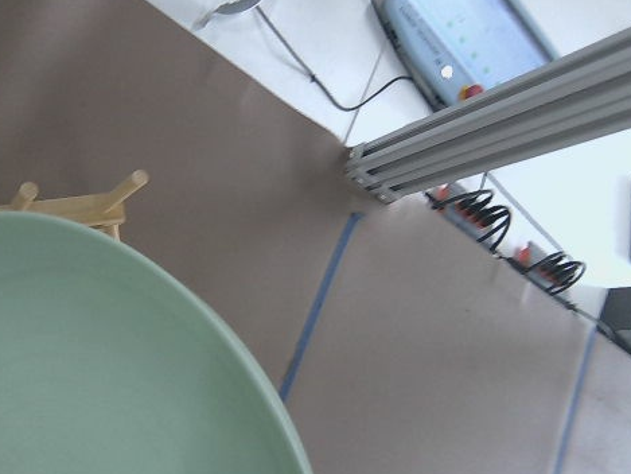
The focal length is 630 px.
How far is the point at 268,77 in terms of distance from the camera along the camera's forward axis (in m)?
0.669

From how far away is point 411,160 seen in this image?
59.6cm

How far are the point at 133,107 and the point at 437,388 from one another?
0.408m

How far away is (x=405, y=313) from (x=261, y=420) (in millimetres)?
478

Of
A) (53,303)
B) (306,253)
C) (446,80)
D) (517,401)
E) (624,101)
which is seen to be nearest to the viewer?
(53,303)

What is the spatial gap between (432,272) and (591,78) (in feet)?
0.901

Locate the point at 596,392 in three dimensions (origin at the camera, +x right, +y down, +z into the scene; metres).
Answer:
(0.345, 0.191, 0.784)

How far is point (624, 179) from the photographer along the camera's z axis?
97.0 centimetres

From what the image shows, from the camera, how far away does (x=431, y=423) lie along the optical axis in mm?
642

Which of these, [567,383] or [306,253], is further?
[567,383]

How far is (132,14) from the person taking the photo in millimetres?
522

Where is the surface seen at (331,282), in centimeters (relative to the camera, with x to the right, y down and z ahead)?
(1.5, 4.3, 60.1)

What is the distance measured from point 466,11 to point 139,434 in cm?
79.0

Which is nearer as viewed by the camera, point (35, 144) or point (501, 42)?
point (35, 144)

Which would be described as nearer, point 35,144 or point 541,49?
point 35,144

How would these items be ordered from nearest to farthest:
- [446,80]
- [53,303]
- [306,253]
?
[53,303] → [306,253] → [446,80]

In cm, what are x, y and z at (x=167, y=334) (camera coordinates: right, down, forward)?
(-4.5, 3.0, 18.9)

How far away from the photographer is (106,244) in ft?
0.598

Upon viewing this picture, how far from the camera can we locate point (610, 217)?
3.089 ft

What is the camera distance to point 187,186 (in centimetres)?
53.2

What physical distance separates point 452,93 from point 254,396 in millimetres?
706

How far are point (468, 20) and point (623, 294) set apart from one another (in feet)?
1.383

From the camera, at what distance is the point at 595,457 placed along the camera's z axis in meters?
0.770
